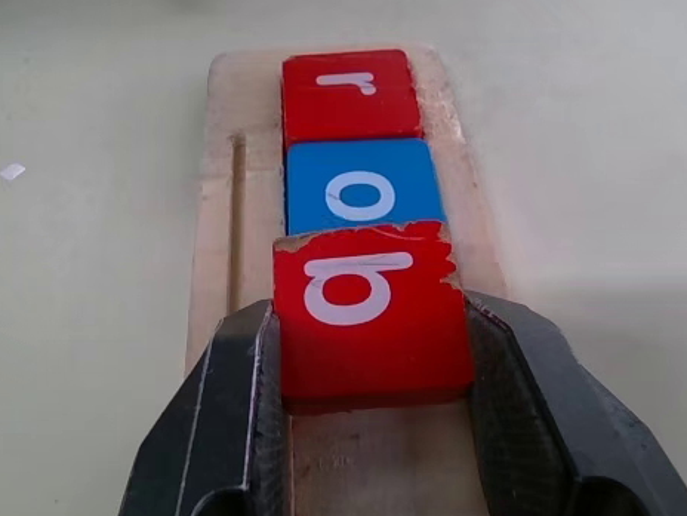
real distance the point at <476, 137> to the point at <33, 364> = 0.110 m
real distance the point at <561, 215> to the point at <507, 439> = 0.070 m
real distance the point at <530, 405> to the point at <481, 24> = 0.135 m
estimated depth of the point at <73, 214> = 0.132 m
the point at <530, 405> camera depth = 0.067 m
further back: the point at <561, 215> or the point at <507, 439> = The point at <561, 215>
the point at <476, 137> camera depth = 0.144 m
